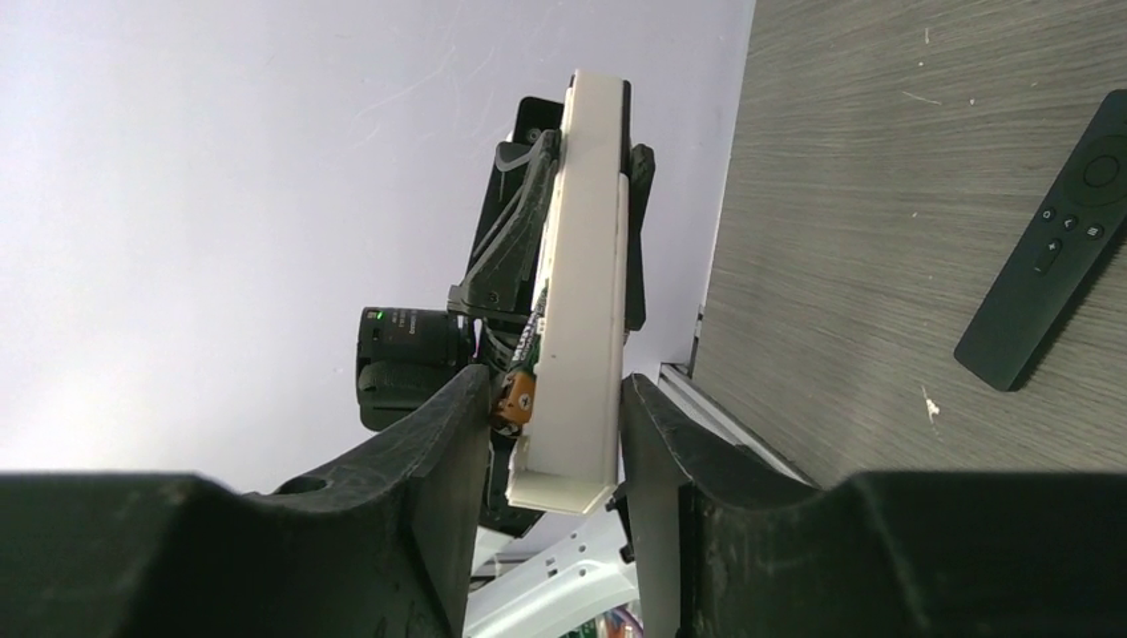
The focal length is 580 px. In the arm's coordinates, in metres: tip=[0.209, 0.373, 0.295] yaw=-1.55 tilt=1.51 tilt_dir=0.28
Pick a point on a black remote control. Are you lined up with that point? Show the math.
Black remote control: at (1058, 259)
Where the gripper would land if lowered vertically: (555, 385)
Gap right in the picture ≈ -0.041 m, after correcting for the viewing angle (in raw pixels, the point is right of the landing spot)
Gap up in the picture ≈ 0.097 m
Picture right, in the arm's axes = (cos(yaw), sin(yaw)) = (cos(-1.55), sin(-1.55)) = (0.021, -1.000)
Picture up, in the arm's axes = (-sin(yaw), cos(yaw)) = (1.000, 0.021)
Move = gap right × picture right + gap up × picture up = -0.041 × (0.021, -1.000) + 0.097 × (1.000, 0.021) = (0.096, 0.043) m
Goal = tip + move = (0.209, 0.373) + (0.096, 0.043) = (0.305, 0.416) m
Length of the move = √(0.096² + 0.043²) = 0.105 m
Lined up (within 0.02 m)? 0.105 ≥ 0.02, so no
